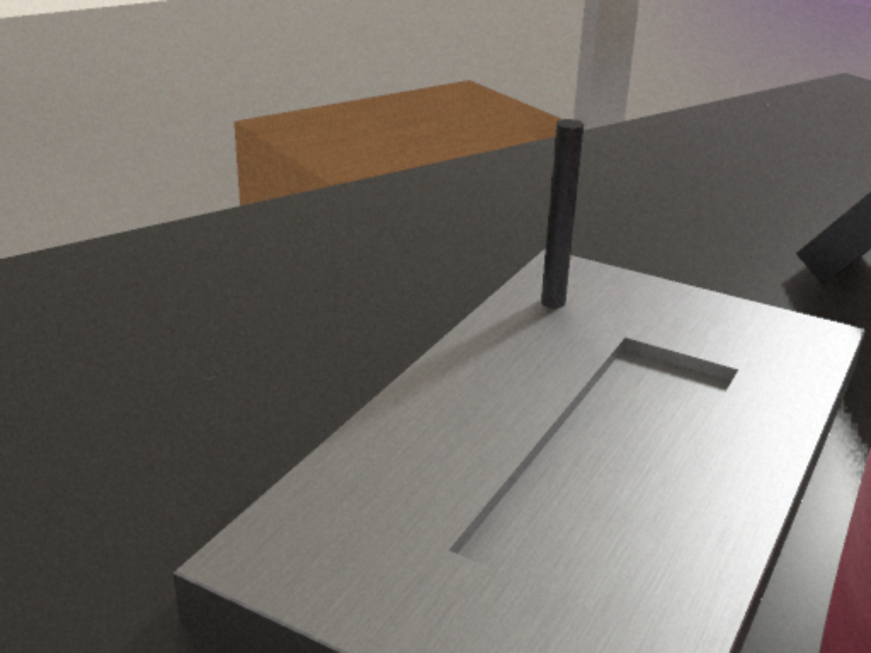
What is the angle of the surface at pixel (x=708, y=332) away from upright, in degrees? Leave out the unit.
90
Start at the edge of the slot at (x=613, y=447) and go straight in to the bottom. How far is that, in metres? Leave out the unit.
0.005
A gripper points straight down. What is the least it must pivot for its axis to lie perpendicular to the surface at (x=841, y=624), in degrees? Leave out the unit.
88
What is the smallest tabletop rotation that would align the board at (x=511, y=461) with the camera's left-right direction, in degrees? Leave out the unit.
60
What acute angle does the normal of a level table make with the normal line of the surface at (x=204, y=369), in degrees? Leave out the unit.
0
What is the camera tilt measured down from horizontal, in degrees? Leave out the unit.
29
